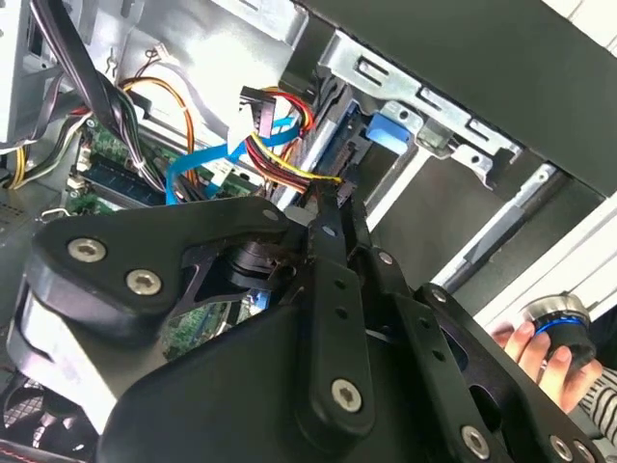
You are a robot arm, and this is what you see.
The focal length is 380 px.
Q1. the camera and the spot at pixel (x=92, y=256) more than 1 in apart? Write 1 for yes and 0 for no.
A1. 1

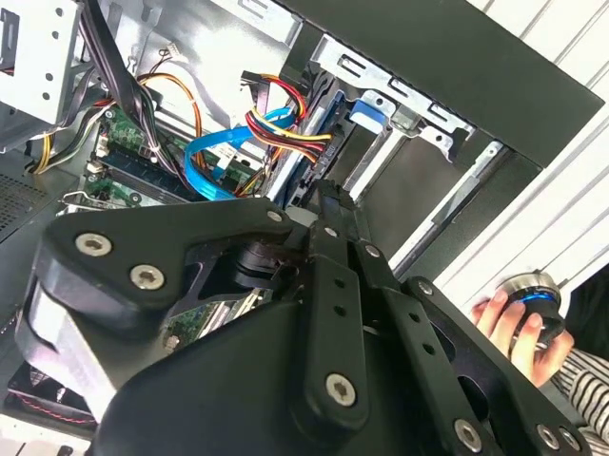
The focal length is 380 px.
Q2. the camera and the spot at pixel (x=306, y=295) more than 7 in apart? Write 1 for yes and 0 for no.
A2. 0

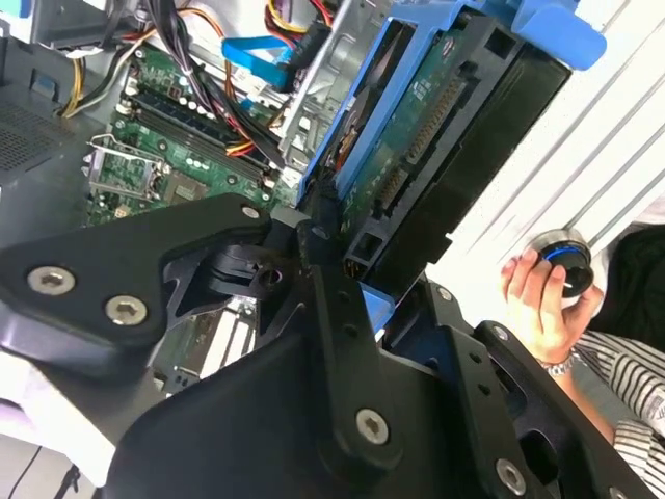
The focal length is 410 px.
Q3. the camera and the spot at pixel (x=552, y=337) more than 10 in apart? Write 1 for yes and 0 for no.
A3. 1

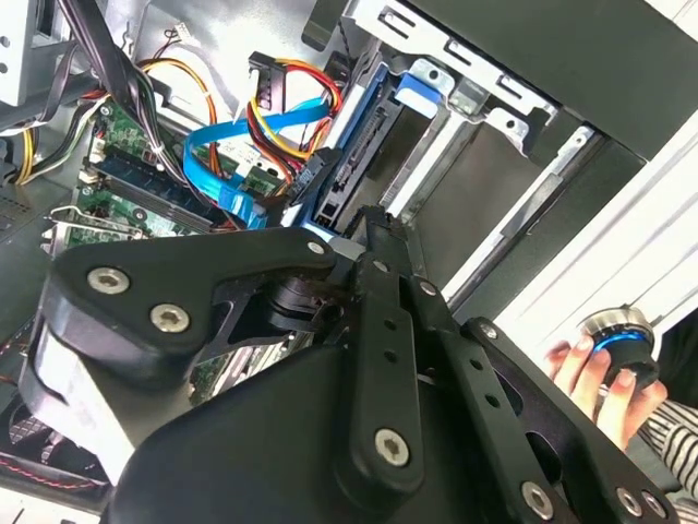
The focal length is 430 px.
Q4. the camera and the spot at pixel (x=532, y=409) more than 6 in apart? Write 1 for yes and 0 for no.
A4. 0

